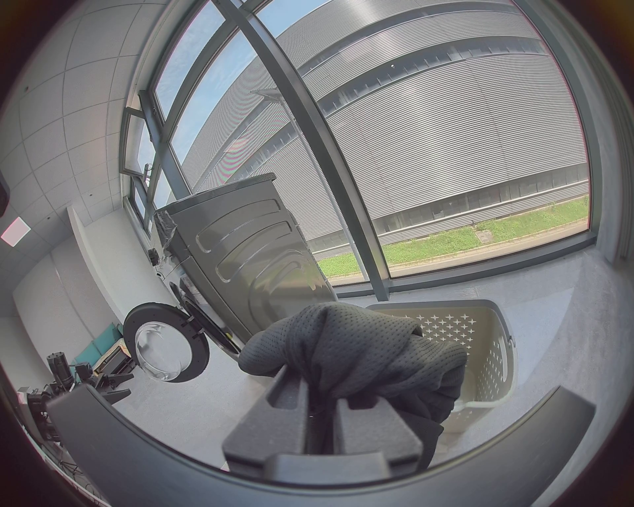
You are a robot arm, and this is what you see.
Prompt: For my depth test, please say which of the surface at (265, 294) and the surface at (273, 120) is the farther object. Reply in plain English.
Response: The surface at (273, 120) is farther.

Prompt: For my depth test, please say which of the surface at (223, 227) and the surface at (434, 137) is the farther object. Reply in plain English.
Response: The surface at (434, 137) is farther.

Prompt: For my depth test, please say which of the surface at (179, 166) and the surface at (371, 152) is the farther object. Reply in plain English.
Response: The surface at (179, 166) is farther.

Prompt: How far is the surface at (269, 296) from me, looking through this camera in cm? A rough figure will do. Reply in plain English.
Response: Close to 45 cm.

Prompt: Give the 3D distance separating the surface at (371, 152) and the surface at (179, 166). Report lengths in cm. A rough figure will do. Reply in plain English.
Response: It comes to 186 cm.

